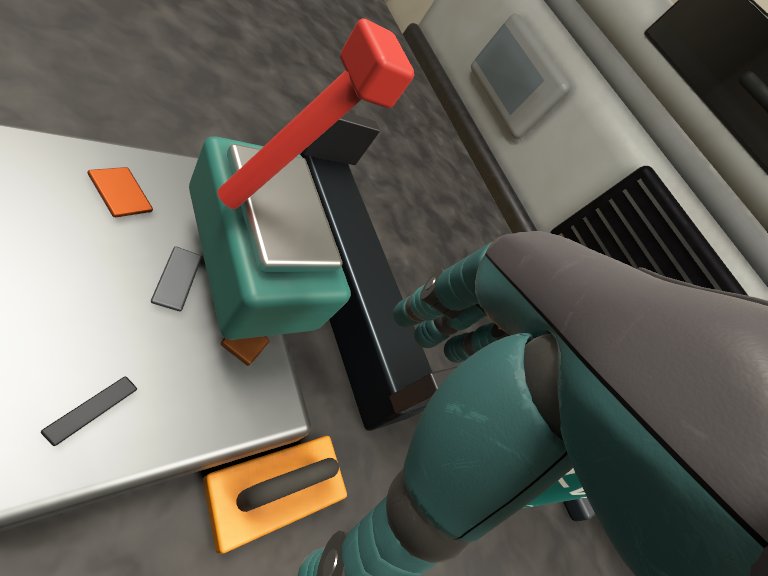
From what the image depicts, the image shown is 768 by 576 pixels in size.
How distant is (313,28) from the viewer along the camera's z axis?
28.53 inches

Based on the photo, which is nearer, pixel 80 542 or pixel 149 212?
pixel 80 542

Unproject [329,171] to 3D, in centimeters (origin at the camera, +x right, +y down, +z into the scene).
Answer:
(-5.9, -12.7, 44.4)

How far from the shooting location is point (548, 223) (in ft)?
6.94

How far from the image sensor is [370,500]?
1.136 ft

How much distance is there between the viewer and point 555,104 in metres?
2.05

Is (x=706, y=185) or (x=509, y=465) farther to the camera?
(x=706, y=185)

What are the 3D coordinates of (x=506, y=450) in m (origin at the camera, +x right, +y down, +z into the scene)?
(0.023, 0.031, 0.077)

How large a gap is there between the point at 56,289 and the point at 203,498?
0.17 meters

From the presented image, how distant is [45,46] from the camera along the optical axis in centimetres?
39.1

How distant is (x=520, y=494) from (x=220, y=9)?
725 millimetres

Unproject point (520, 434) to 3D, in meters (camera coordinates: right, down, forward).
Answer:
(0.026, 0.027, 0.076)

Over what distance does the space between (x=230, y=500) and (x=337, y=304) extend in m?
0.15

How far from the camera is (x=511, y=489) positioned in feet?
0.26

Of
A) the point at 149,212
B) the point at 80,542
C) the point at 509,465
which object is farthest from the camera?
the point at 149,212

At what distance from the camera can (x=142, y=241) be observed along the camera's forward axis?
1.036ft

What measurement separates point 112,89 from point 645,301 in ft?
1.67

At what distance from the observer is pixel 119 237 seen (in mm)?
307

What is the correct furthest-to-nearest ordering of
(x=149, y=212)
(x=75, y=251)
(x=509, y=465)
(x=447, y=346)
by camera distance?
(x=149, y=212)
(x=75, y=251)
(x=447, y=346)
(x=509, y=465)

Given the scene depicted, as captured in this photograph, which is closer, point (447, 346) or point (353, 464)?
point (447, 346)

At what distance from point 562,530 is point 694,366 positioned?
50.3 centimetres

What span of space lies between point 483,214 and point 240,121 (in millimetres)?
434

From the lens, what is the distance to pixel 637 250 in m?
1.76
